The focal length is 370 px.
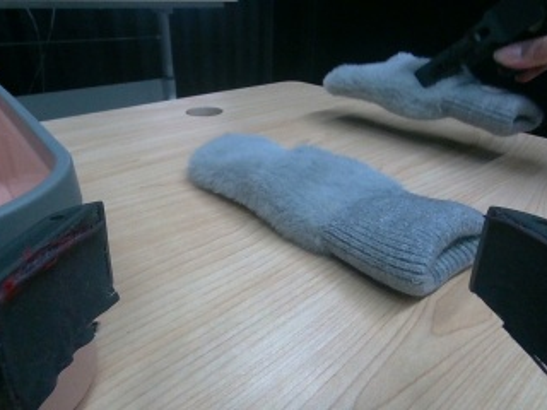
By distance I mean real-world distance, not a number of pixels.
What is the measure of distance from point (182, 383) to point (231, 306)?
0.153 feet

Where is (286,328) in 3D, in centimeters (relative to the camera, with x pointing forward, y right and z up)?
(17.4, 0.6, -5.8)

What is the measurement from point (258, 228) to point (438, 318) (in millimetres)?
119

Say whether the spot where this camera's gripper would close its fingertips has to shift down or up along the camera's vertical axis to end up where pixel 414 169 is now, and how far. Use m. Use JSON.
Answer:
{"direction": "up", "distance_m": 0.034}

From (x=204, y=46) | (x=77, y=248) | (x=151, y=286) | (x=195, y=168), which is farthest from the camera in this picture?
(x=204, y=46)

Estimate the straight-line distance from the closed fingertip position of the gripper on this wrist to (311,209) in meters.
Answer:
0.119

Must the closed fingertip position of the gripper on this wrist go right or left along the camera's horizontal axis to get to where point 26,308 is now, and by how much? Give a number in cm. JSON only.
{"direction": "left", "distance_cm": 4.4}

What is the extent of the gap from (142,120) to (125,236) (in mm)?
269

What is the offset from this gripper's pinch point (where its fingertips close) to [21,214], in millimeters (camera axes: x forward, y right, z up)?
(-23, -67, 0)

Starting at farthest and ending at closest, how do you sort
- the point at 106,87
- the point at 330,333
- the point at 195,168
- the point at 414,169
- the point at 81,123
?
the point at 106,87 > the point at 81,123 > the point at 414,169 > the point at 195,168 > the point at 330,333

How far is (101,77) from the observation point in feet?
5.639

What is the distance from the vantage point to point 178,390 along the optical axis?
14.4 cm

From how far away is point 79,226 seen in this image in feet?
0.241

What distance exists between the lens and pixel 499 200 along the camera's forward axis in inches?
11.63

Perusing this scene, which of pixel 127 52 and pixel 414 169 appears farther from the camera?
pixel 127 52

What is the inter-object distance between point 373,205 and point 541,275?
5.62 inches

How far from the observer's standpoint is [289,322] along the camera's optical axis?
0.178m

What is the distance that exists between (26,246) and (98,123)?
43.3 centimetres

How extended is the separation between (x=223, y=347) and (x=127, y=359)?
0.041 meters

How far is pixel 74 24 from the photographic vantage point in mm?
1558

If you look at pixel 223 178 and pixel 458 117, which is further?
pixel 458 117

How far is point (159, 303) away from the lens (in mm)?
185

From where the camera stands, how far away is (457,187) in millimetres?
316

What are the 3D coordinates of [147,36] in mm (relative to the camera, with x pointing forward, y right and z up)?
(1767, -611, 817)

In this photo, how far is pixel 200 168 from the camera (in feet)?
0.951

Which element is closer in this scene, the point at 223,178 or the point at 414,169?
the point at 223,178

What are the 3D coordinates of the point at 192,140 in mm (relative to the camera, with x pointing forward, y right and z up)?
(398, -88, 69)
